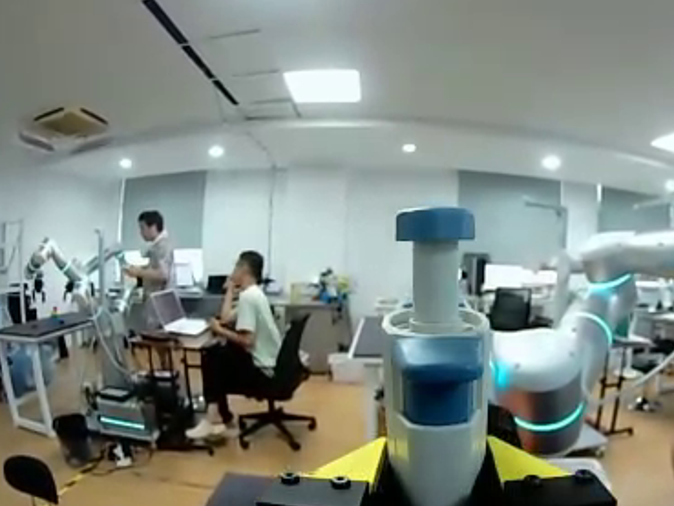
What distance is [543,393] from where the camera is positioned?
1.228 ft

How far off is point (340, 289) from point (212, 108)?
2323mm

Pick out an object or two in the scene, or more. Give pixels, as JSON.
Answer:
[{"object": "pipette", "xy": [435, 459]}]

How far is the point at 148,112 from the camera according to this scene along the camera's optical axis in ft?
10.985

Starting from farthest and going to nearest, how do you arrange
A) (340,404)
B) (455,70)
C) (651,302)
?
(651,302)
(340,404)
(455,70)

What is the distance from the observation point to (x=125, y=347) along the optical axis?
2.652 metres

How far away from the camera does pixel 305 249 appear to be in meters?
5.341

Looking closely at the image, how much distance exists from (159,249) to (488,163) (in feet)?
13.617

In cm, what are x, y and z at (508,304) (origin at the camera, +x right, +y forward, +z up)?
(184.5, 387.2, -54.3)

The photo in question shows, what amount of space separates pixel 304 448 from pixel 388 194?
12.700 ft

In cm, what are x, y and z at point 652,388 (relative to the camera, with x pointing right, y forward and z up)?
(296.2, 262.2, -126.5)

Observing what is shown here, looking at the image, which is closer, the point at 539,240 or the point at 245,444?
the point at 245,444

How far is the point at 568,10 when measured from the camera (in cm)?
157.1

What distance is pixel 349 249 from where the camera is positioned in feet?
17.709

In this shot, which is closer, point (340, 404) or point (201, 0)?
point (201, 0)

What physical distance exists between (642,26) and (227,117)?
3.632 meters

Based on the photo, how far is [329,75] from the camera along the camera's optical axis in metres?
2.798

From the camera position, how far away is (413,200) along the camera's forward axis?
5397 mm
